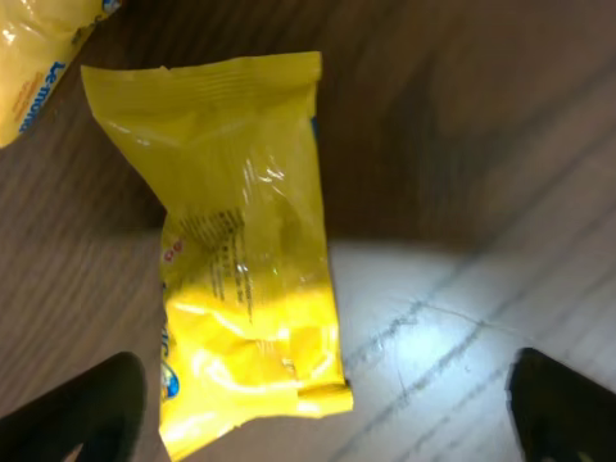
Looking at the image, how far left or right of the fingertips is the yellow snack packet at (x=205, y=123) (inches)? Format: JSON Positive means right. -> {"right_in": -1.3}
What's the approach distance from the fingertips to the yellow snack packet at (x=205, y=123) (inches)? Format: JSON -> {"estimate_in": 1.7}
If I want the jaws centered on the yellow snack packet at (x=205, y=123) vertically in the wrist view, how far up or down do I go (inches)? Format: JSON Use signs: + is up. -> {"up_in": 2.0}
